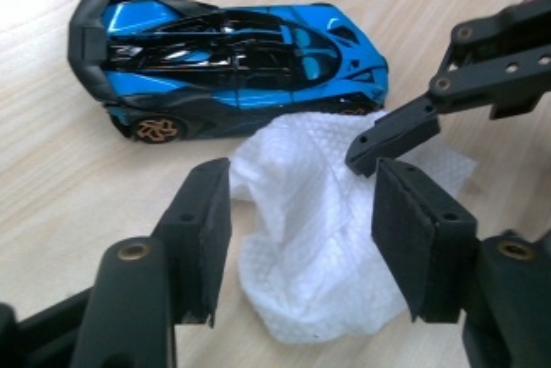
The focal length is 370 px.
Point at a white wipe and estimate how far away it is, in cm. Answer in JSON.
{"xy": [316, 241], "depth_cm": 13.4}
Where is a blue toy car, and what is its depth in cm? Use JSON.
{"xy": [231, 66], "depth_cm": 15.8}
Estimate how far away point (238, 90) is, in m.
0.158
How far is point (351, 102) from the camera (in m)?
0.171
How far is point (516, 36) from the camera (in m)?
0.143
